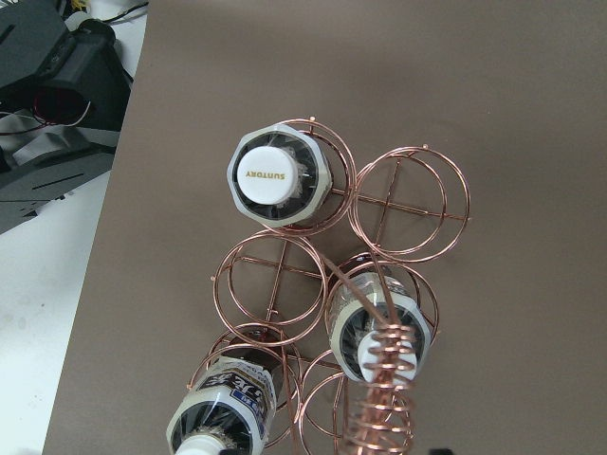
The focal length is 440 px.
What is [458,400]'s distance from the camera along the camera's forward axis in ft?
1.487

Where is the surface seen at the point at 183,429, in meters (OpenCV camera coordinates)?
(-0.074, 0.123, 0.271)

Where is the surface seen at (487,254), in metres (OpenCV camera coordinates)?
(0.185, 0.025, 0.444)

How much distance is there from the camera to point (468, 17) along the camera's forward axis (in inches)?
16.88

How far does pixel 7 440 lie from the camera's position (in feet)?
1.782

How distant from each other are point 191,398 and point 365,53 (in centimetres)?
34.4

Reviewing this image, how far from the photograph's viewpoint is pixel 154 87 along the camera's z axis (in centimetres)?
43.1

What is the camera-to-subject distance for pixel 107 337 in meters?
0.447

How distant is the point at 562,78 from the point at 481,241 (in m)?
0.178

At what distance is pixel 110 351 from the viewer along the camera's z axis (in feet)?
1.471

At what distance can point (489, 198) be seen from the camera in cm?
44.0

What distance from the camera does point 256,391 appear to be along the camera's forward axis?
304mm

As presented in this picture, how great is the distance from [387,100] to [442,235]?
14.5cm

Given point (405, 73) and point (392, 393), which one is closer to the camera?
point (392, 393)

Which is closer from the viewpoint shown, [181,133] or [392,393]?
[392,393]

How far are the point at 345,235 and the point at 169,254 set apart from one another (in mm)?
178

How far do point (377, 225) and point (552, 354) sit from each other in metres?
0.225

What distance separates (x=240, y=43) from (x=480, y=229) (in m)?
0.301

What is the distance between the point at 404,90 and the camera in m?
0.433

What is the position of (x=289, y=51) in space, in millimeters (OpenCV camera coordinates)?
(-14, -174, 431)

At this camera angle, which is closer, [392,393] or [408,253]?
[392,393]
